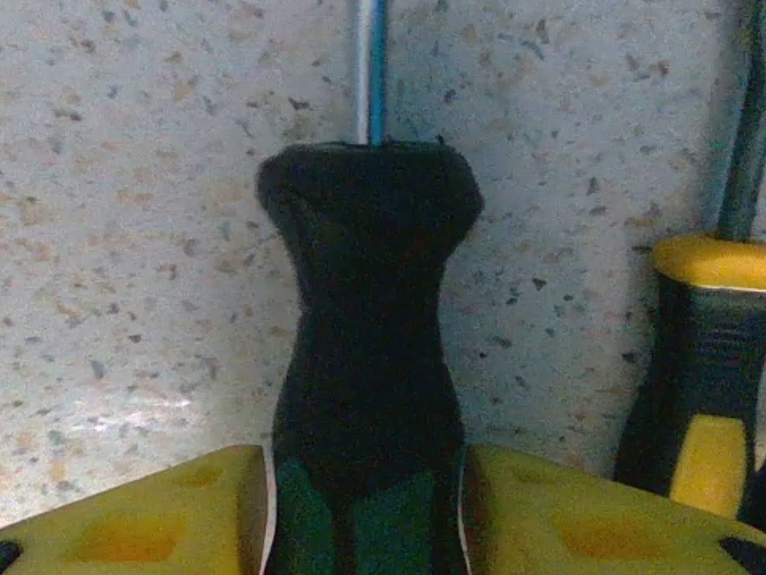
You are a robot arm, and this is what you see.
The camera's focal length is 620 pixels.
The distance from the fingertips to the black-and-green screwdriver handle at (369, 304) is 3.8 cm.
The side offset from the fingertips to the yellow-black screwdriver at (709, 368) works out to 4.4 cm right.
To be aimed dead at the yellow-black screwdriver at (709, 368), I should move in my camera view up.
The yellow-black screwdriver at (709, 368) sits 7.9 cm from the camera.
